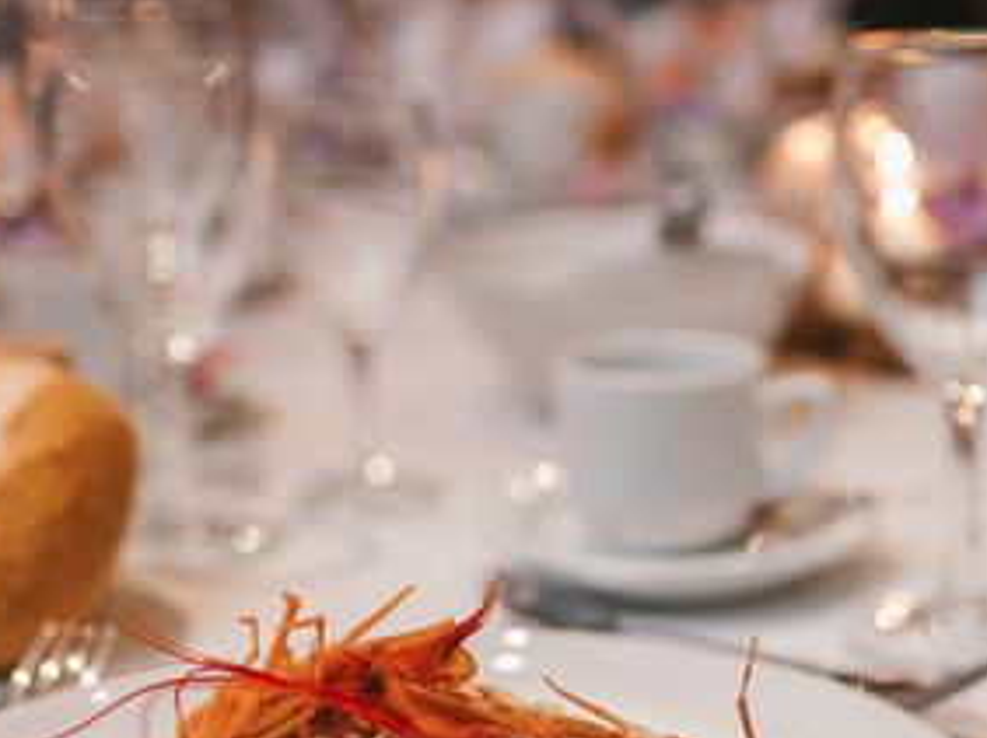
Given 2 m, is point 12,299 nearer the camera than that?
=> yes
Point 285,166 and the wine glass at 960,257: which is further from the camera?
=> point 285,166
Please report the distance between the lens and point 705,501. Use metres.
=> 0.945 m
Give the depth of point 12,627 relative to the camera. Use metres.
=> 0.869 m
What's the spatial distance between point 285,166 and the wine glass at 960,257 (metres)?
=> 0.277 m
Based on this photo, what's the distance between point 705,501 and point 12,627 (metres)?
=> 0.208 m
